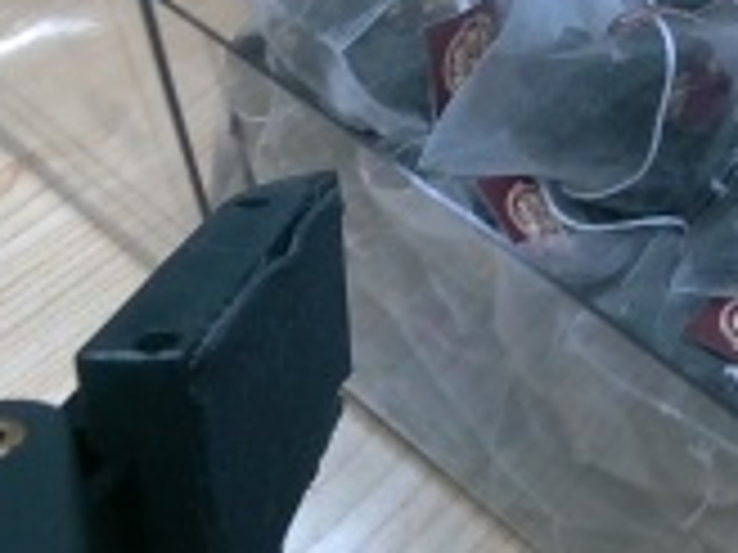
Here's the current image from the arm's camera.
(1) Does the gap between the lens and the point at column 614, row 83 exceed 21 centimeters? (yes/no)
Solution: no
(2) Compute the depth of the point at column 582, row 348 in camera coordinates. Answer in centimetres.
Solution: 14.5
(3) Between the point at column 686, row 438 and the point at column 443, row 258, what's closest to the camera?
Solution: point at column 686, row 438
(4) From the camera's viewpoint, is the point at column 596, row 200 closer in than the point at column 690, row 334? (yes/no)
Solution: no
